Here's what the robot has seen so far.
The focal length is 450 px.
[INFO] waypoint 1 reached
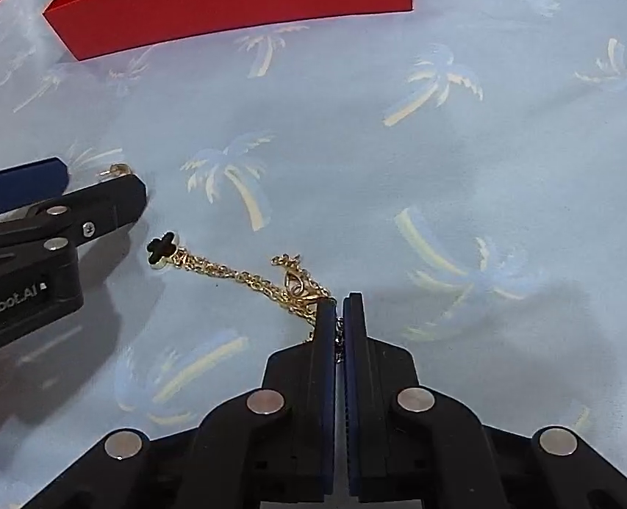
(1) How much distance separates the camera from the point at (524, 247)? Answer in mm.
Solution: approximately 130 mm
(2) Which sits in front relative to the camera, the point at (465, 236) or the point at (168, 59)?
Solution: the point at (465, 236)
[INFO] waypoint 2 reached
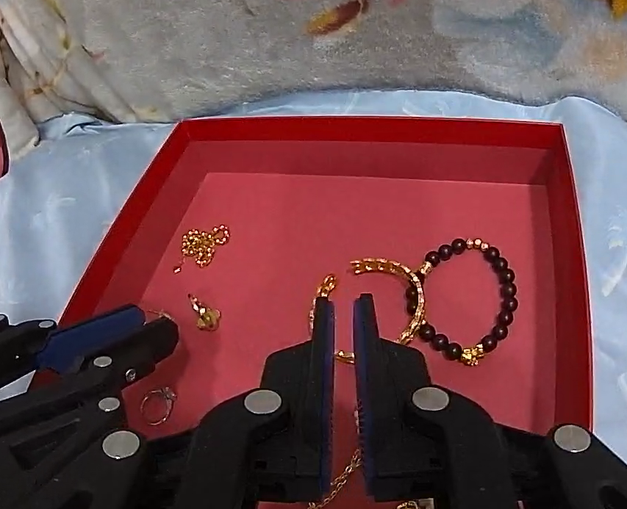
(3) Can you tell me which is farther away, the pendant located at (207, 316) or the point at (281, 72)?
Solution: the point at (281, 72)
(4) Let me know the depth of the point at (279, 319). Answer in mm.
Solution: approximately 241 mm
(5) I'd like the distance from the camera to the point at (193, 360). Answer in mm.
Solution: approximately 237 mm
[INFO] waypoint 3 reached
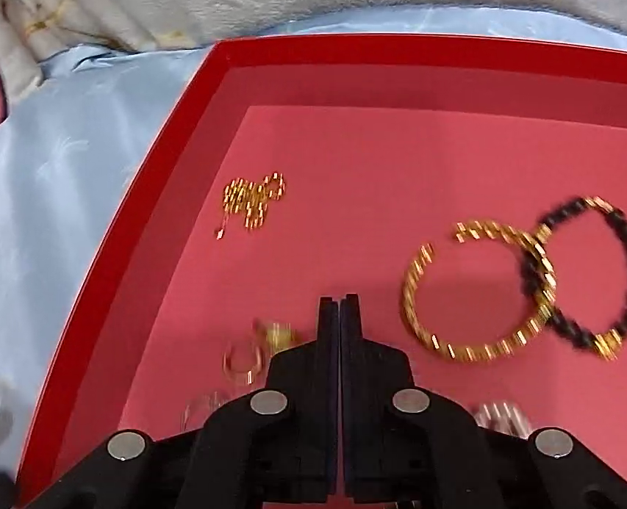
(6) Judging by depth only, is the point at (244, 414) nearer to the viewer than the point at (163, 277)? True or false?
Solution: true
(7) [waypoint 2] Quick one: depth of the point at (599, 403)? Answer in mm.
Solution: approximately 178 mm
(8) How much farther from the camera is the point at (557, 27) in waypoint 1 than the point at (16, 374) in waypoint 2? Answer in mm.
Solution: 28 mm
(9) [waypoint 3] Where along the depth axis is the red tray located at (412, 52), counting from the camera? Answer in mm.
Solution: approximately 193 mm
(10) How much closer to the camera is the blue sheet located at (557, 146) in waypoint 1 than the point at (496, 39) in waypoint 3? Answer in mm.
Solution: 27 mm
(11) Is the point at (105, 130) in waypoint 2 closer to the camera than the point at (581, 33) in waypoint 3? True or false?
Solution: false
